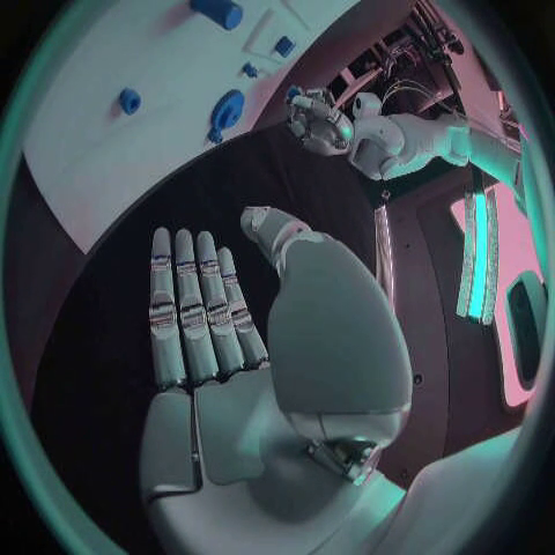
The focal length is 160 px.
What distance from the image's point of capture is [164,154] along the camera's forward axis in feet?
0.491

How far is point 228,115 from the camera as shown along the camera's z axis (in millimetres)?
178
